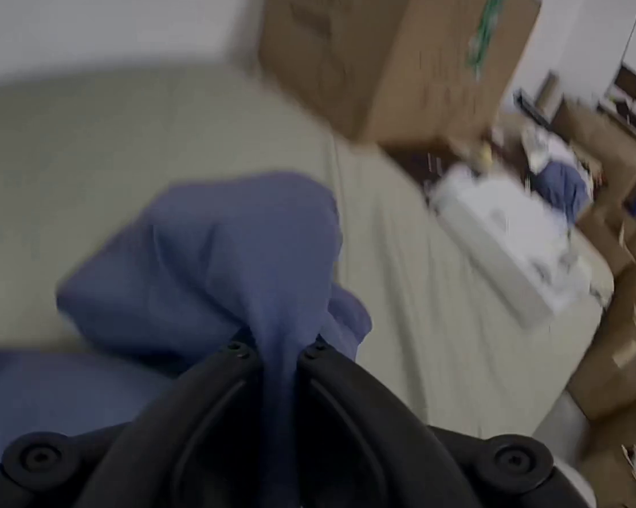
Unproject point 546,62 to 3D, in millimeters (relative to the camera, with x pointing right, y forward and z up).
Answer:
(1712, 1706, 1250)

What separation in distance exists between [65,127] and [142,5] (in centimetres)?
49.1

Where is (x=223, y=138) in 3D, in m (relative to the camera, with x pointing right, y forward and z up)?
(-0.178, 0.567, 0.215)

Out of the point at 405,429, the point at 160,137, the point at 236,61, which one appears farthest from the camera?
the point at 236,61

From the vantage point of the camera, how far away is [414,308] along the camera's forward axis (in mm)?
421

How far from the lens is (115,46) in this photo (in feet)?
2.241

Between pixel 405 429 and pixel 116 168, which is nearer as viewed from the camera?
pixel 405 429

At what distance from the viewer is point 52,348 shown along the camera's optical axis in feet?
0.829

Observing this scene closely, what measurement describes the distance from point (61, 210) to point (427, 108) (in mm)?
747

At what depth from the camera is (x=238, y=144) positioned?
1.850ft

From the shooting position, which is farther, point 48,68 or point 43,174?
point 48,68

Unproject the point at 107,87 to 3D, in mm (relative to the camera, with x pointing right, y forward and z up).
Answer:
(-507, 599, 385)

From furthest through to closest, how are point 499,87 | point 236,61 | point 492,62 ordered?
1. point 236,61
2. point 499,87
3. point 492,62

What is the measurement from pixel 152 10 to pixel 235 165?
0.645m

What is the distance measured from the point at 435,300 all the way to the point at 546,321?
192 mm

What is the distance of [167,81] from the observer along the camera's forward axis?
0.678 metres

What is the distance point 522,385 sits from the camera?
380mm

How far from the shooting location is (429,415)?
32.8 centimetres

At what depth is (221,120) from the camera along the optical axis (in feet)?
2.003

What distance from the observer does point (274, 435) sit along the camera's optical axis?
0.304 ft

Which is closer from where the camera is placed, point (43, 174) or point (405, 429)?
point (405, 429)

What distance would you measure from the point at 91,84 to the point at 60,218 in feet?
1.600

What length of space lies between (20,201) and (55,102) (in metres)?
0.349
